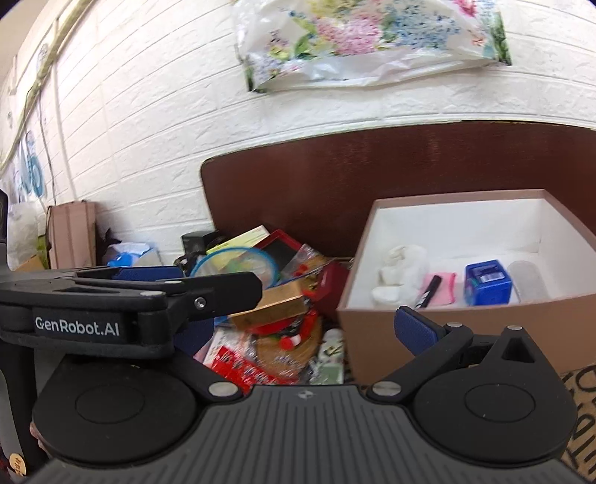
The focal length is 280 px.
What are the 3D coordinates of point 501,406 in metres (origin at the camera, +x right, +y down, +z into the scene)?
(0.041, 0.034, 0.040)

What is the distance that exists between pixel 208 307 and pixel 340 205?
38.5 centimetres

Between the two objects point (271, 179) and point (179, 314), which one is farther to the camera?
point (271, 179)

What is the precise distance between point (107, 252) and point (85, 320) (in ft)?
2.929

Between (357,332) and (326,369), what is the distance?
0.091 metres

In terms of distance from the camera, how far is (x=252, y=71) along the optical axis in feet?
1.270

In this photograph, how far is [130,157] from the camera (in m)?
0.605

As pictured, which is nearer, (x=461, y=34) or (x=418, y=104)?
(x=461, y=34)

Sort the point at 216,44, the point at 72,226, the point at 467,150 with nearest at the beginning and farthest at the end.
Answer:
the point at 467,150 → the point at 216,44 → the point at 72,226

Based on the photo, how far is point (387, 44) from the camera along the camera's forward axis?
12.89 inches

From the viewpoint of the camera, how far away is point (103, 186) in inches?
26.88

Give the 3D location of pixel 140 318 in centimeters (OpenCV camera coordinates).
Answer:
(-4.8, 2.2, 6.9)

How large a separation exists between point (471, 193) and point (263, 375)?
15.42 inches

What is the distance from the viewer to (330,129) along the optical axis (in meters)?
0.451

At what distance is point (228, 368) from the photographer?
276mm

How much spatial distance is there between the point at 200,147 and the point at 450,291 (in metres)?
0.540

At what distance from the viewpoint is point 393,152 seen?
0.409 metres

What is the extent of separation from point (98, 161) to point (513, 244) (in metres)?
1.055

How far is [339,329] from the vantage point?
13.35 inches

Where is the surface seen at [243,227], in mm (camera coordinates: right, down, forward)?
(-130, -32, 562)

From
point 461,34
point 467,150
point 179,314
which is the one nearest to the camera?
point 179,314

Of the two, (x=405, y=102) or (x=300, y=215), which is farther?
(x=300, y=215)

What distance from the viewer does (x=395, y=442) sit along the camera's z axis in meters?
0.040
